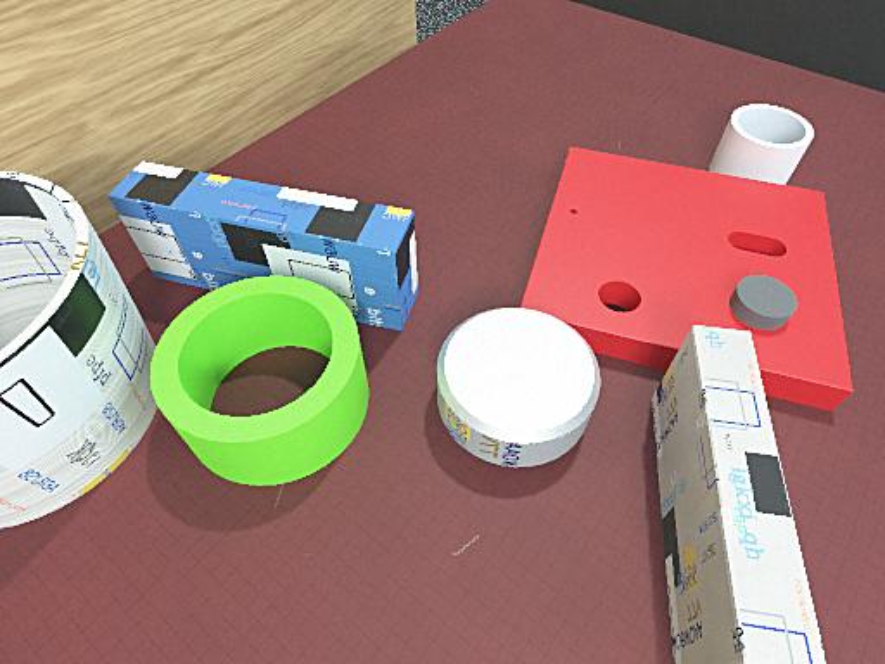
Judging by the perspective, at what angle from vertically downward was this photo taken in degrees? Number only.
38
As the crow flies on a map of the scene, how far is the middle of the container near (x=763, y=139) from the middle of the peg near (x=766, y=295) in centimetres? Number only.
16.4
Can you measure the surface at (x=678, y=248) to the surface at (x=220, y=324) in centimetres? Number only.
28.4
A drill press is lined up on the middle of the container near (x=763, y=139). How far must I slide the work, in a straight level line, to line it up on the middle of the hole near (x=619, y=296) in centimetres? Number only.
19.7
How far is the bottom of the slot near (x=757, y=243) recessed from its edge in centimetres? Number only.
1.2
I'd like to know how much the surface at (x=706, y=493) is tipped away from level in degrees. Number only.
90
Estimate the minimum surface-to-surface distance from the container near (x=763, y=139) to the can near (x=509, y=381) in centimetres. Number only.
21.6
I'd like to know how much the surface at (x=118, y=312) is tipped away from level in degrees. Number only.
86
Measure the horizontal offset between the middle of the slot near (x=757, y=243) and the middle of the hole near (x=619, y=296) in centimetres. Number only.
10.8
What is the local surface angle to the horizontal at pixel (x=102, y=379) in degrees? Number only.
86
